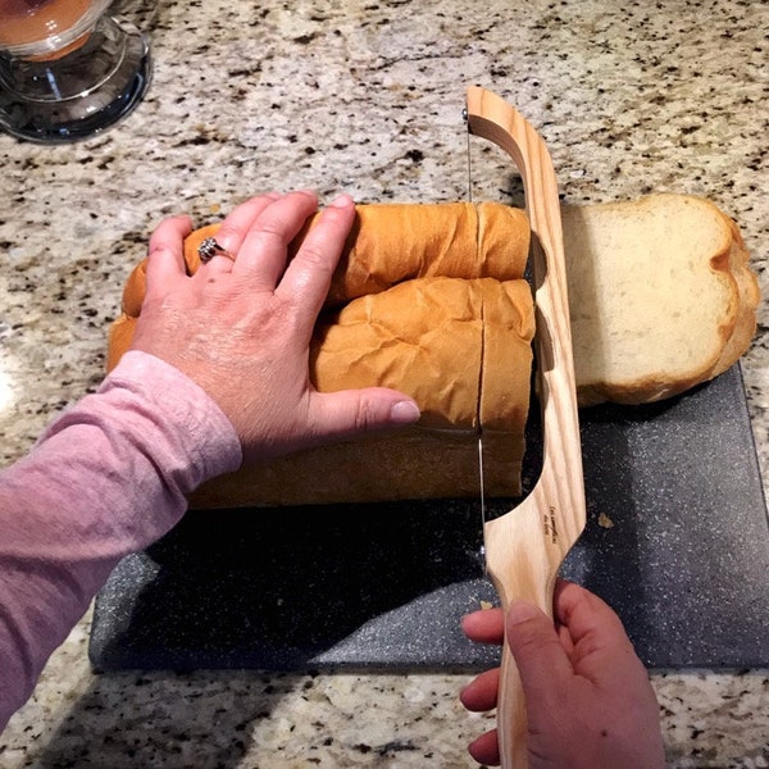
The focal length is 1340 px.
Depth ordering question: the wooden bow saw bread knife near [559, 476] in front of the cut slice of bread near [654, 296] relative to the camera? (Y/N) Y.
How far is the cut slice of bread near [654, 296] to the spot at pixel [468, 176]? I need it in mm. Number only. 165
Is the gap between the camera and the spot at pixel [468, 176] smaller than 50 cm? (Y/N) N.
